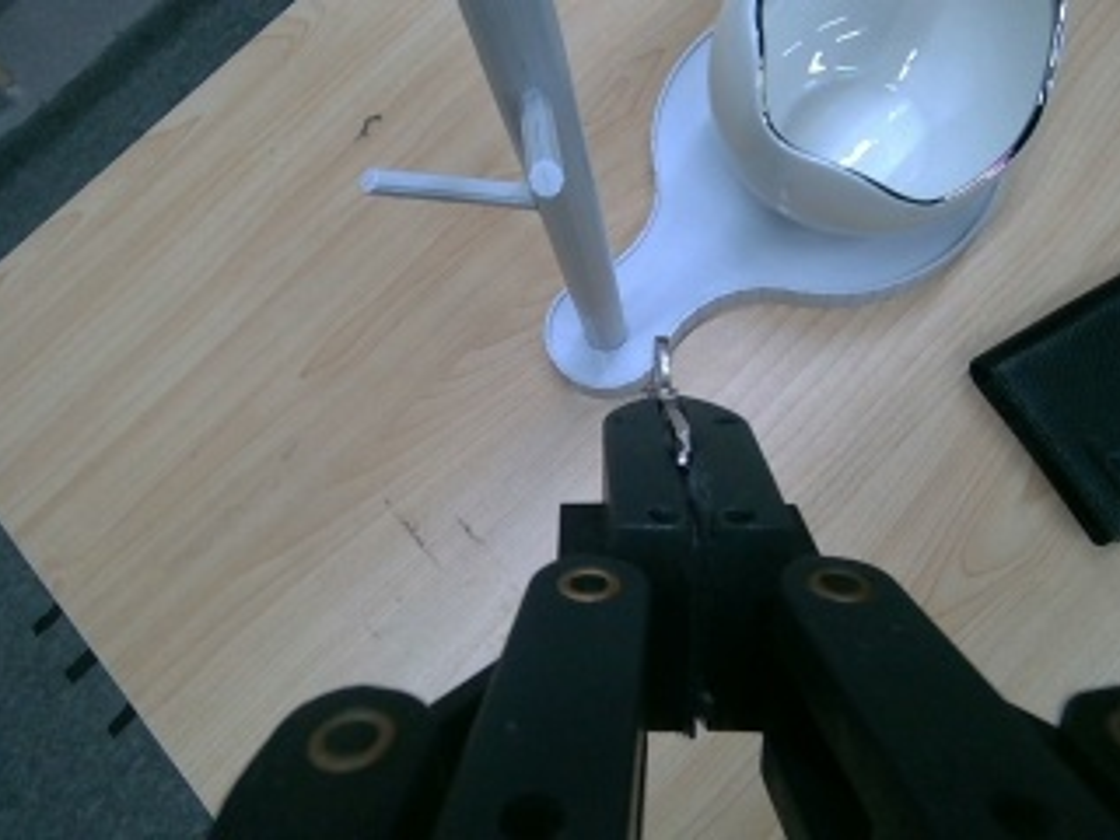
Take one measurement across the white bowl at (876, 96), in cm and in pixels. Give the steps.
Physical size ≈ 12.5 cm
Opposite edges: (715, 117), (1037, 117)
Size in pixels = 1037 − 715 = 322 px
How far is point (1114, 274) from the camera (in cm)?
34.6
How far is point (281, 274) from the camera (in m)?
0.389
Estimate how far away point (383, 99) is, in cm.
40.9
